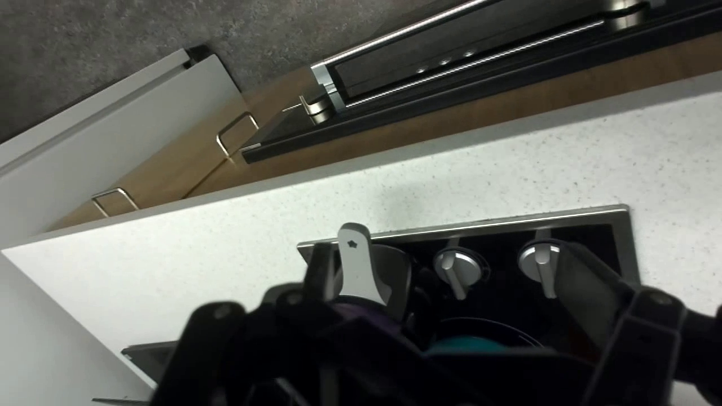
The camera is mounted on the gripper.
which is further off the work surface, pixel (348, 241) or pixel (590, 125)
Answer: pixel (348, 241)
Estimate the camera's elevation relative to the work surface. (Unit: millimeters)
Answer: around 269 millimetres
